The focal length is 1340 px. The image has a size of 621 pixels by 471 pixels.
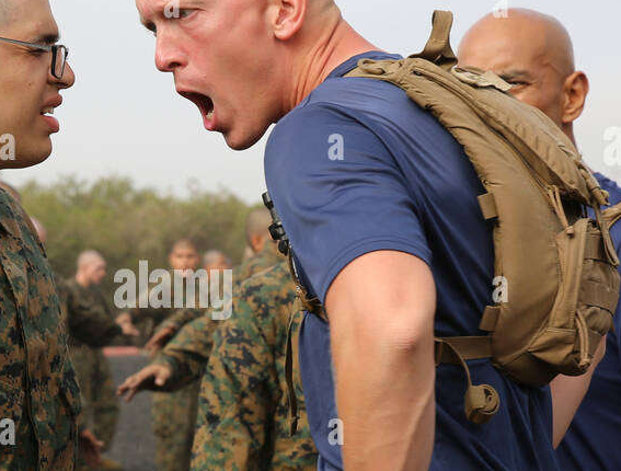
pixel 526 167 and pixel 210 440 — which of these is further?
pixel 210 440

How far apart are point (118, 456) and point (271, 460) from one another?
14.7 meters

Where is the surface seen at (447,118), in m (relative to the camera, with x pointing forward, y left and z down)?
(2.22, -0.22, -0.19)

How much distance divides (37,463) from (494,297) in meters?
1.12

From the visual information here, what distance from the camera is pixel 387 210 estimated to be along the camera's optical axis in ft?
6.79

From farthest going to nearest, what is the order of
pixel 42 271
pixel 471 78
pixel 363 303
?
pixel 42 271
pixel 471 78
pixel 363 303

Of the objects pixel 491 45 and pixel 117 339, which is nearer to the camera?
pixel 491 45

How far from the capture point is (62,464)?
2.92 metres

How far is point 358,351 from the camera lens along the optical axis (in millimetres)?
1972

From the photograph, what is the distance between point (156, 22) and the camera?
2517mm

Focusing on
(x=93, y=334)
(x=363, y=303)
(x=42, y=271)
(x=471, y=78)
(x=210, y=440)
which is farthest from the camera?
(x=93, y=334)

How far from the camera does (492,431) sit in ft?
7.44

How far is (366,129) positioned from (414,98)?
4.9 inches

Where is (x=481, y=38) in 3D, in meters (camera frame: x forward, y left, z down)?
(3.92, -0.48, -0.55)

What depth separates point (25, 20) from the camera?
9.68 feet

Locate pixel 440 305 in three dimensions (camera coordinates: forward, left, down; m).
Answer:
(2.20, -0.21, 0.11)

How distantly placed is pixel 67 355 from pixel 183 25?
1046mm

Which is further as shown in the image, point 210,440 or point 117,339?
point 117,339

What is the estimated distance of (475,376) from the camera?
2241 millimetres

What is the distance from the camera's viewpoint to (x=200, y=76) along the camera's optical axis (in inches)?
96.8

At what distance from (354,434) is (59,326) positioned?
1.30 meters

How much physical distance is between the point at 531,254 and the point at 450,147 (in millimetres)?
219

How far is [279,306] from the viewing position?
15.5ft
